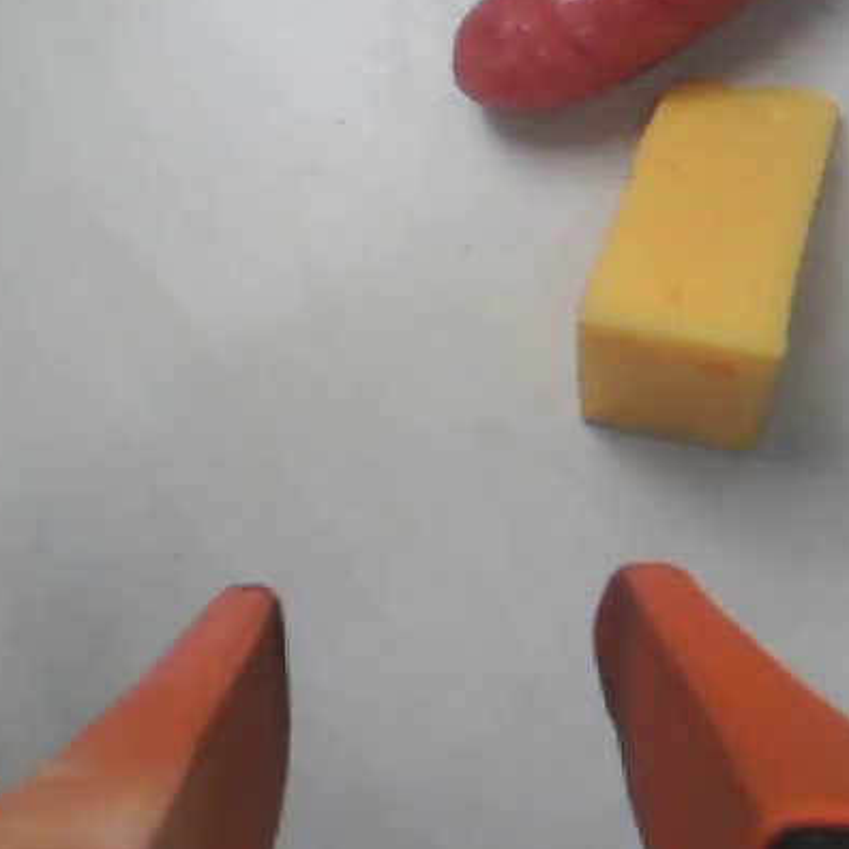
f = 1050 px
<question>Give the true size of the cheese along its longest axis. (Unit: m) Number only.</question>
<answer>0.067</answer>
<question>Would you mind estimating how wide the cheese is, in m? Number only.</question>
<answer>0.032</answer>
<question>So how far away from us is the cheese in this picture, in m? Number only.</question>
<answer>0.174</answer>
